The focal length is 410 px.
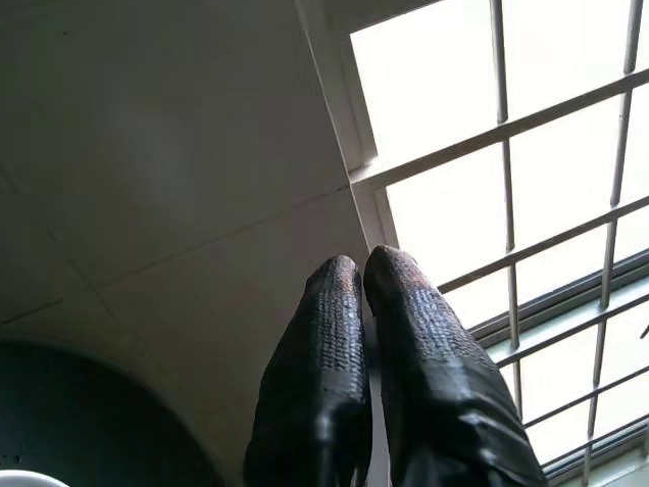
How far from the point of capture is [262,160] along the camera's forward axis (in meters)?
0.340

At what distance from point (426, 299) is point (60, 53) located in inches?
11.96

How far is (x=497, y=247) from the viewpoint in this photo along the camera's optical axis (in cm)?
55.3

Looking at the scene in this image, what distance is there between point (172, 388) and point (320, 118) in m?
0.322

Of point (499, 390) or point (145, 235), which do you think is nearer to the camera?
point (499, 390)

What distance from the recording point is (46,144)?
0.292 metres

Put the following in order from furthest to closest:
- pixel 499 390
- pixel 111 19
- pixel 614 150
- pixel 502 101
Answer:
1. pixel 614 150
2. pixel 502 101
3. pixel 111 19
4. pixel 499 390

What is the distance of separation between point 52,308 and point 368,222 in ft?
1.092

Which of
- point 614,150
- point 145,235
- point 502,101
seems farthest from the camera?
point 614,150

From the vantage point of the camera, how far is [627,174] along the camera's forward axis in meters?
0.554

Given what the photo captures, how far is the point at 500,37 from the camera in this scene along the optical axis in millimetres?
410

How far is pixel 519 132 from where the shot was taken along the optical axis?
1.481 ft

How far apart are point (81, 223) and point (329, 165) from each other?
207mm

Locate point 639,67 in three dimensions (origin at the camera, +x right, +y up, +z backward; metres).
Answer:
(0.362, 0.202, -0.470)

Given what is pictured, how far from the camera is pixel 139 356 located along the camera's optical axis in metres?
0.412

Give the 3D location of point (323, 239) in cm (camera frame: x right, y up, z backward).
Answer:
(0.0, 0.4, -39.7)

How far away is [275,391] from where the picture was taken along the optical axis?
0.204 ft

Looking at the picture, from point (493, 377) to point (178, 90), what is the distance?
29.8 cm

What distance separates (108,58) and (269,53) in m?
0.109

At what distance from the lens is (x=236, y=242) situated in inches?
14.73

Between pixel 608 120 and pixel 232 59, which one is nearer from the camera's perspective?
pixel 232 59

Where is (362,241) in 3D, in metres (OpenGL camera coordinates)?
(0.038, 0.002, -0.409)
